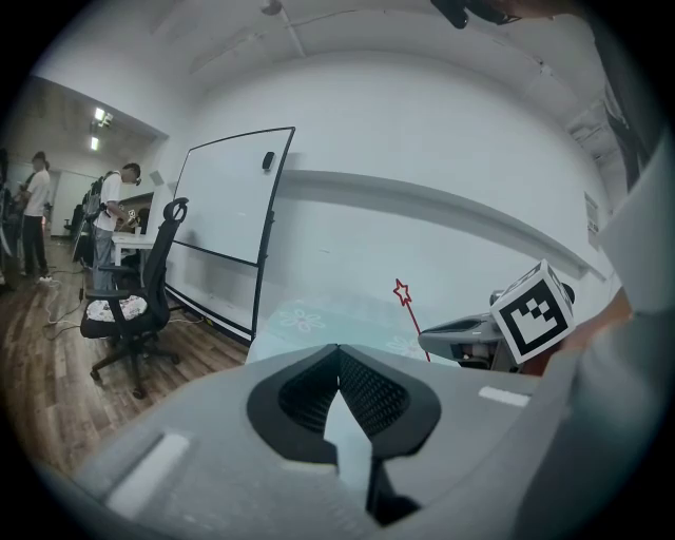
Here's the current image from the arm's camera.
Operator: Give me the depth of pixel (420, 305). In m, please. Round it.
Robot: It's 1.00 m away.
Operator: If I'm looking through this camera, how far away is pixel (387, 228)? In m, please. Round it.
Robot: It's roughly 1.03 m from the lens.
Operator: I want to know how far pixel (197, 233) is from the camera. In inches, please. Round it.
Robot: It's about 39 in away.
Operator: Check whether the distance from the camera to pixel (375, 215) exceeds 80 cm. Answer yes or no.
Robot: yes
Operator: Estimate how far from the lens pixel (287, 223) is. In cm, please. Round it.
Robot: About 117 cm.
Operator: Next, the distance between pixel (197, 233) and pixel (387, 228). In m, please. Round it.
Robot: About 1.41 m.
